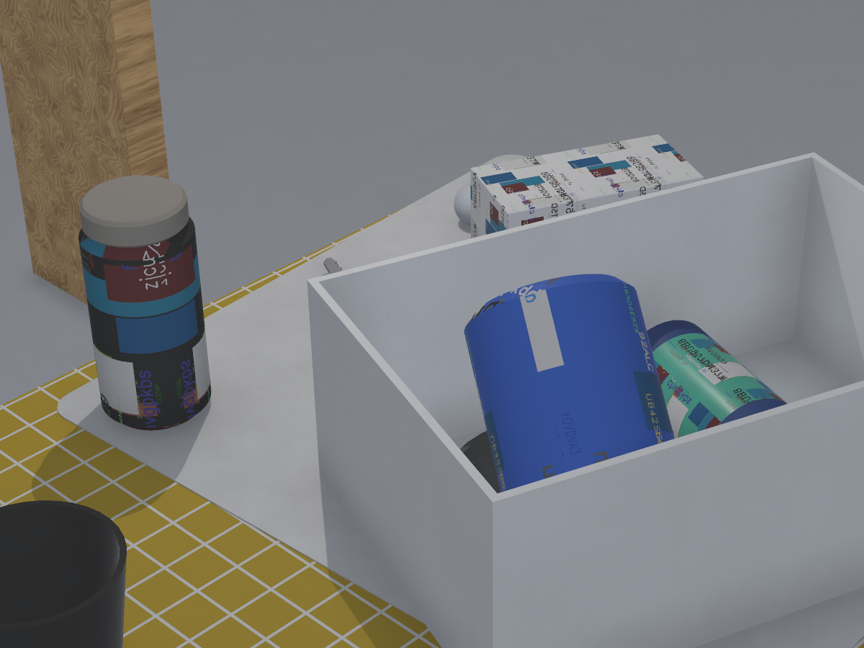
Operator: Depth estimate for pixel (x=804, y=266), please. Tell me briefly.
Robot: From the lens, pixel (x=804, y=266) is about 1.030 m away.
Operator: Camera-to-pixel (x=536, y=455) range? Tell me briefly.
Robot: The range from the camera to pixel (x=536, y=455) is 0.823 m.
Operator: Tell me the distance from the camera to the jar at (x=565, y=376). Tell me briefly.
Robot: The camera depth at the jar at (x=565, y=376) is 0.825 m.
Operator: How much more distant than pixel (x=556, y=266) is pixel (x=513, y=34)? Use a full sentence.
Robot: The distance from the camera to pixel (x=513, y=34) minus the distance to pixel (x=556, y=266) comes out to 2.649 m.
